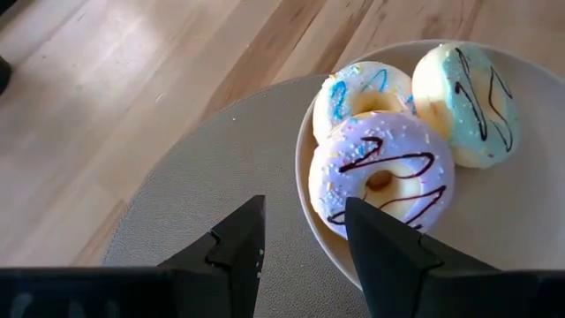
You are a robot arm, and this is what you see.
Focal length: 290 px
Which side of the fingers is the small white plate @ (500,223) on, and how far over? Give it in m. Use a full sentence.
Measured left/right from the fingertips, the small white plate @ (500,223) sits 0.13 m to the right.

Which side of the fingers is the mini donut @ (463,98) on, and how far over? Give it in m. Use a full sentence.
Measured left/right from the fingertips, the mini donut @ (463,98) sits 0.09 m to the right.

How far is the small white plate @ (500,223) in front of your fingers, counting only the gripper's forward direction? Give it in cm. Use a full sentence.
To be level with the small white plate @ (500,223), the gripper must still advance 7 cm.

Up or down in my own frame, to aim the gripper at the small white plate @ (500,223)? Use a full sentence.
In the gripper's own frame, the vertical direction toward the small white plate @ (500,223) is down.

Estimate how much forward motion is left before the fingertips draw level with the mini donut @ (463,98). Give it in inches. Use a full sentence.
The approach-axis offset between the TCP and the mini donut @ (463,98) is 3 in.

